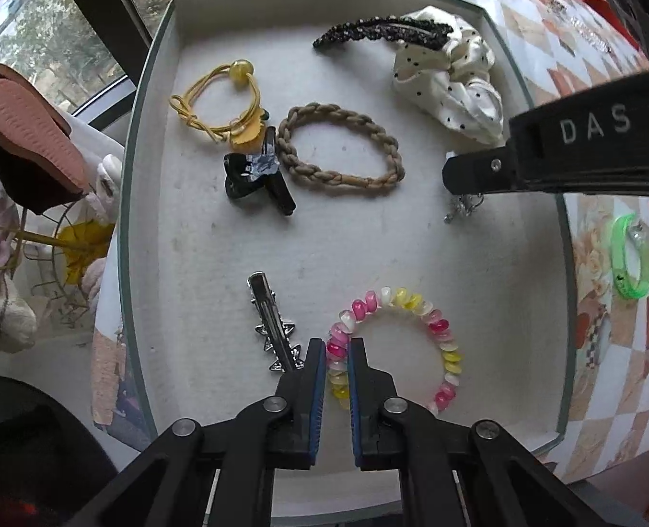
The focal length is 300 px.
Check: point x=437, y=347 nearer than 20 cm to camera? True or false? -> true
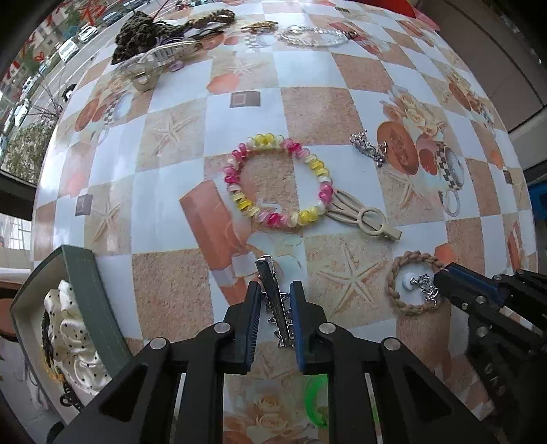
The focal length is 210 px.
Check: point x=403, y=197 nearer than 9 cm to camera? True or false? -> false
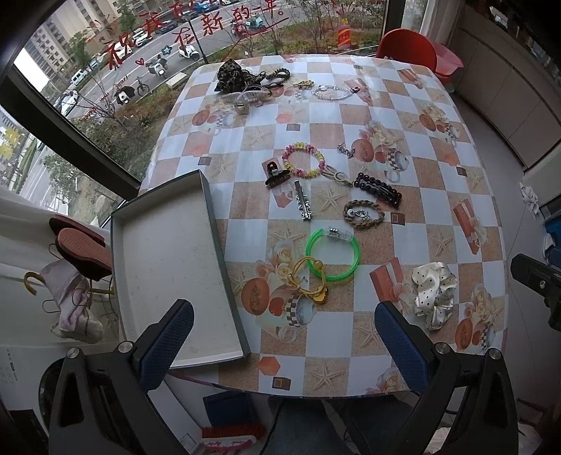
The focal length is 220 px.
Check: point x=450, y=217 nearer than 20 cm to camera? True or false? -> false
